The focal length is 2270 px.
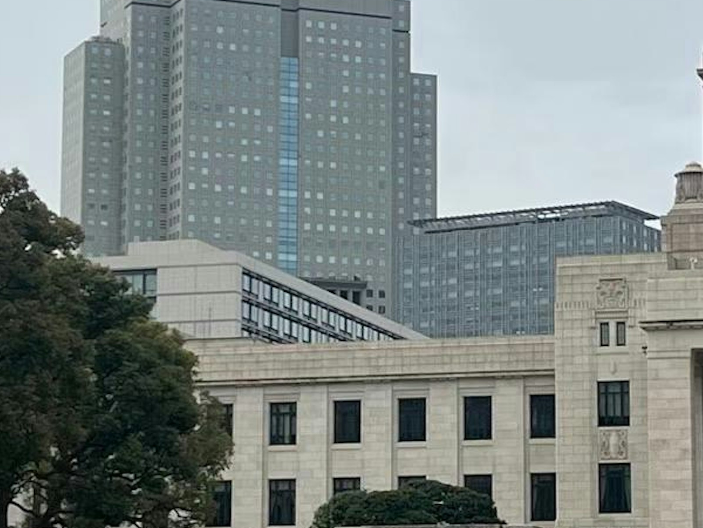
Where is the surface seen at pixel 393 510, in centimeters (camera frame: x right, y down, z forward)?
(135, 794, 7347)

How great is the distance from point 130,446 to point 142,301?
5211 millimetres

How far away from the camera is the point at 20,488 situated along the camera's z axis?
77.1m

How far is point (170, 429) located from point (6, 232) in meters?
11.4

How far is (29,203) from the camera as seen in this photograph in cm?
6619

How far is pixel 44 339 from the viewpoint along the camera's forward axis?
212 ft

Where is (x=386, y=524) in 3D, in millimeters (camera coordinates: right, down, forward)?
(1062, 7735, 67840)

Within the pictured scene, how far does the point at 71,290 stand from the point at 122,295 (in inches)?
294

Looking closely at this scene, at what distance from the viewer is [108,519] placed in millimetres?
72213

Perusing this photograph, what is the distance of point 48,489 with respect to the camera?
240ft

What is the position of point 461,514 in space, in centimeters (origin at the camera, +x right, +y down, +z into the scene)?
(365, 832, 7563)

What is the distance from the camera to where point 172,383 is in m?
73.6

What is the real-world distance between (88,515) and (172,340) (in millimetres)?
7053

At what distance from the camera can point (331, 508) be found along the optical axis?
7463 cm

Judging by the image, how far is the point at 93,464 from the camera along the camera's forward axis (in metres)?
73.1

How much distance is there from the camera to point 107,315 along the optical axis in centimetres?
7407
